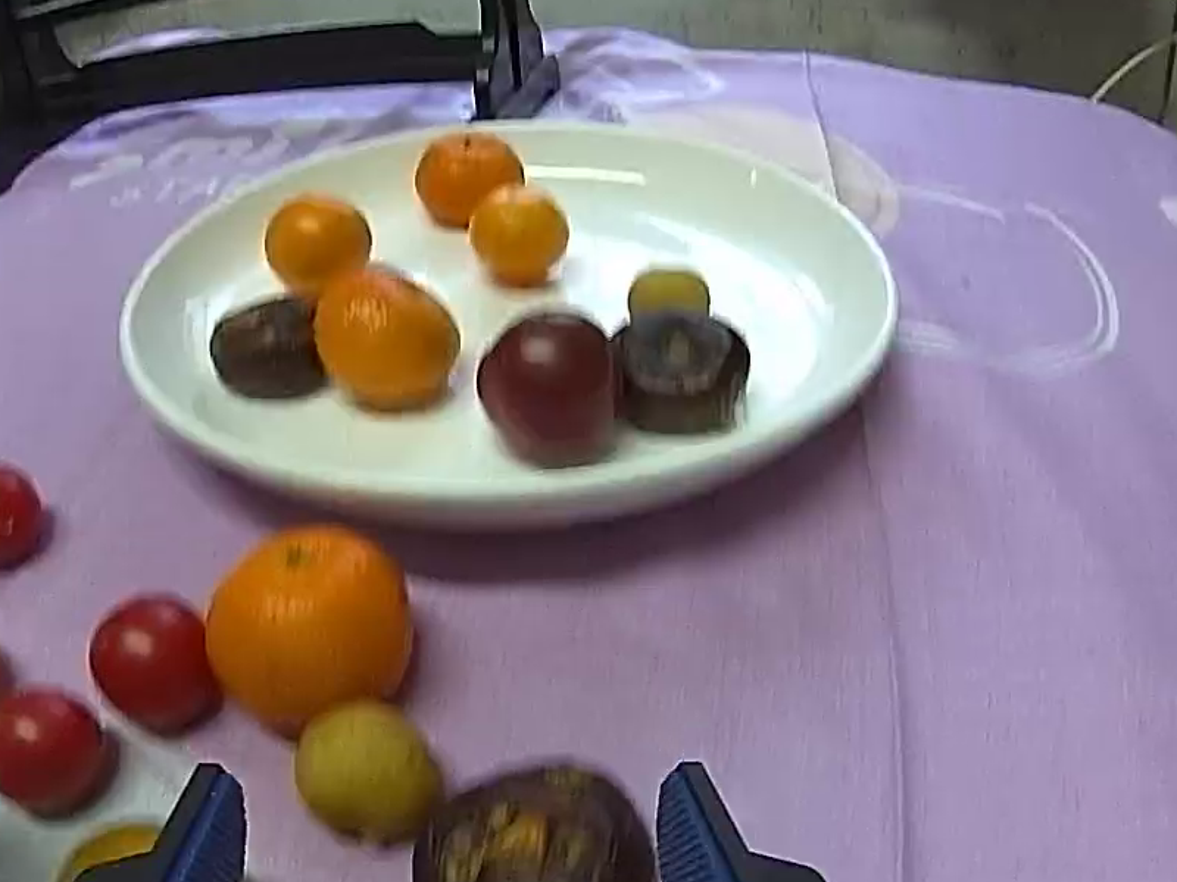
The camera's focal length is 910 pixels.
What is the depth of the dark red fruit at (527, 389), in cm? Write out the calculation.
Real size ≈ 3.6 cm
Edges: (478, 389), (617, 389)
Size in the image = 617 − 478 = 139 px
Distance from the camera = focal length × real size / size in the image = 910 × 3.6 / 139 = 23.6 cm
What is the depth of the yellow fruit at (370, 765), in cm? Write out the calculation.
Real size ≈ 2.7 cm
Edges: (330, 827), (404, 715)
Size in the image = √((404 − 330)² + (827 − 715)²) = 134 px
Distance from the camera = focal length × real size / size in the image = 910 × 2.7 / 134 = 18.3 cm
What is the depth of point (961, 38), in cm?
81.2
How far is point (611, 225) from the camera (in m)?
0.345
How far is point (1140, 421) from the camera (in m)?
0.234
